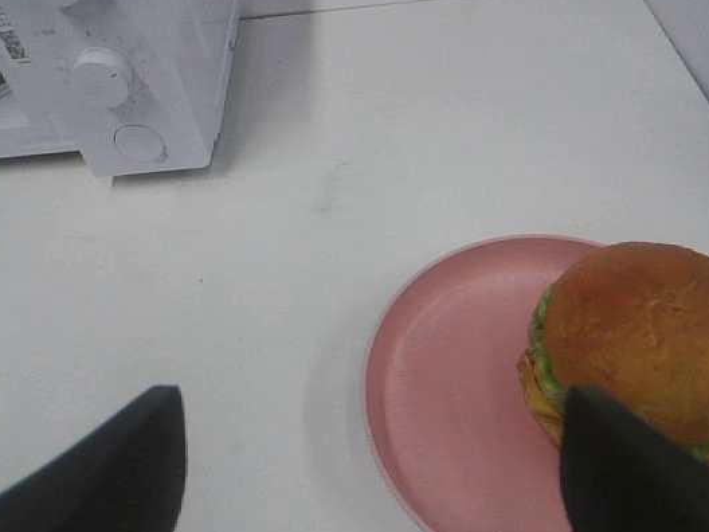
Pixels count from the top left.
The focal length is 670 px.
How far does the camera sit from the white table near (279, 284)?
It's 0.460 meters away.
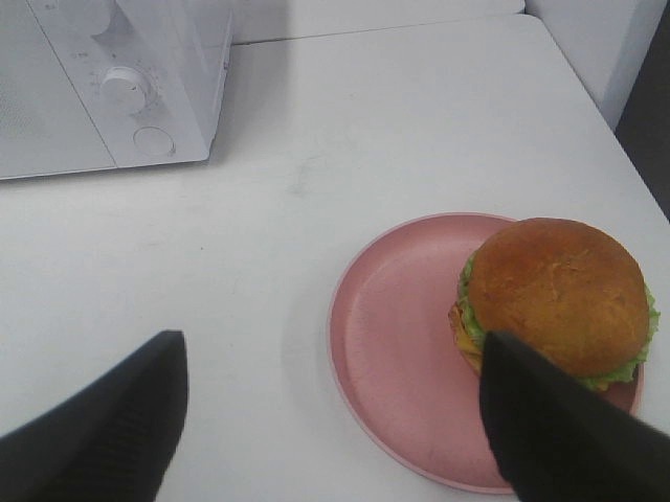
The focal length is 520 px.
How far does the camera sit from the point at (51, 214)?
It's 0.512 meters away.
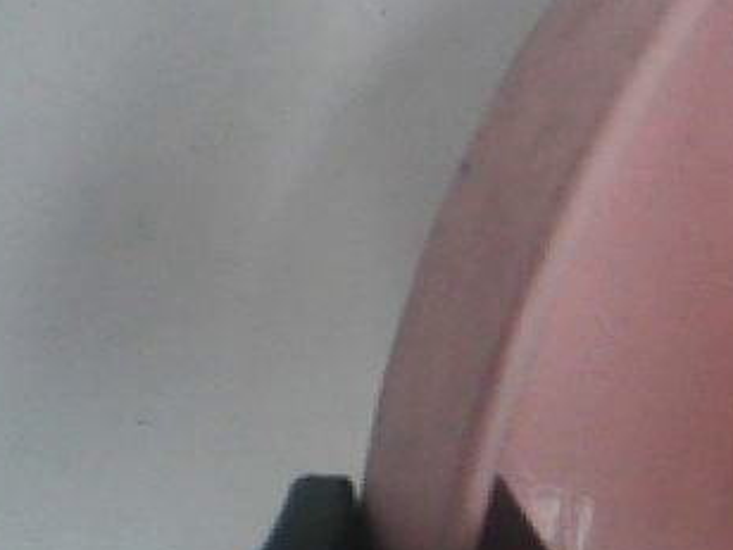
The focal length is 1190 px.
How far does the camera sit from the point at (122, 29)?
It's 0.215 meters away.
